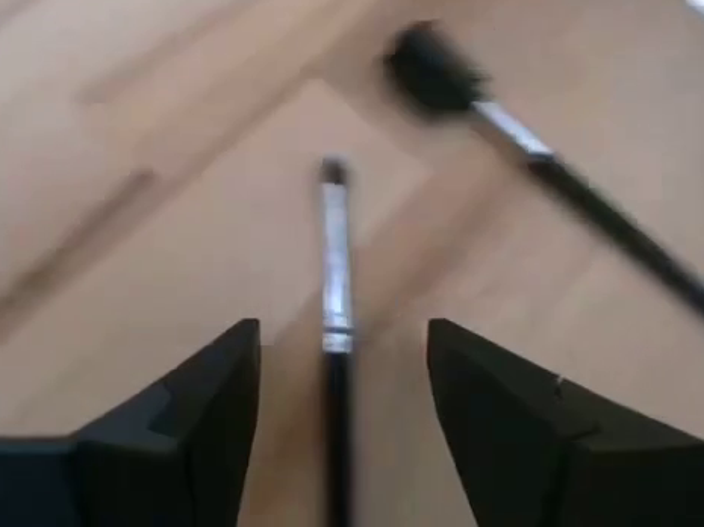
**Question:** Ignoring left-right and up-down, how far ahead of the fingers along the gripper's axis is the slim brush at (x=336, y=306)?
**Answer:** 9 millimetres forward.

